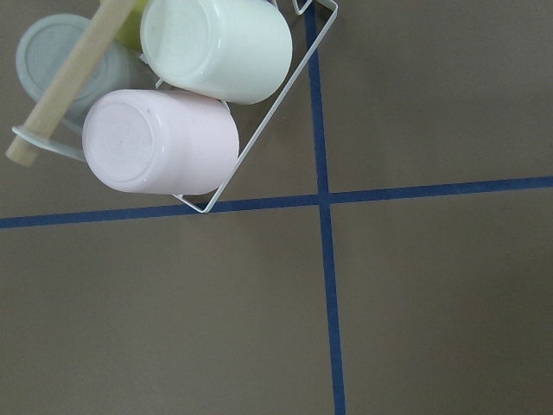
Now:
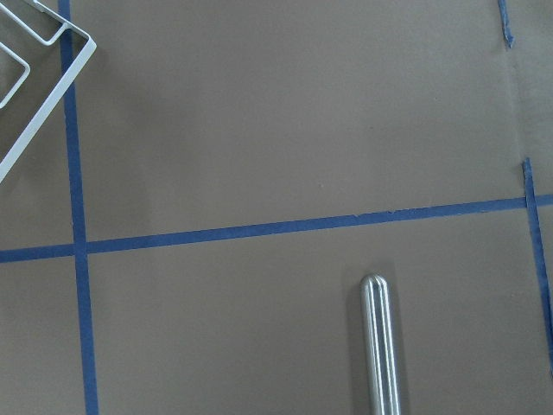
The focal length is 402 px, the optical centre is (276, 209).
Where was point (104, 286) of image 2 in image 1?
[344, 233]
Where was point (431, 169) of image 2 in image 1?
out of view
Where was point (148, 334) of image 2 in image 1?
[383, 277]
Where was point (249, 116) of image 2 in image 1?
[480, 76]
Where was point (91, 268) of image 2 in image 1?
[333, 216]
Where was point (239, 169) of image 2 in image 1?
[470, 128]
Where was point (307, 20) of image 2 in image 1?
out of view
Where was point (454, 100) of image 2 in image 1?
out of view
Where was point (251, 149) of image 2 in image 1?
[482, 108]
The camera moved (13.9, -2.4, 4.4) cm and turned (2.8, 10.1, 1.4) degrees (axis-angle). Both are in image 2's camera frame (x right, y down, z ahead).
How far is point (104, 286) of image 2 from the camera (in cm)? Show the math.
Same point in image 1: (344, 233)
Lens distortion: small
Corrected for the turn = (344, 233) rotated by (-2.8, -10.1, -1.4) degrees = (273, 252)
Parallax in x = 273 - 104 = 169 px
Pixels from centre = 273 - 276 = -3 px
Depth = (focal length * move right - pixels from centre * move ahead) / parallax = (402 * 13.9 - (-3) * 4.4) / 169 = (5587.8 - (-13.2)) / 169 = 5601 / 169 = 33.1 cm
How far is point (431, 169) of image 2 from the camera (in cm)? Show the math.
Same point in image 1: out of view, so can't triangulate
Depth ~ 36.4 cm
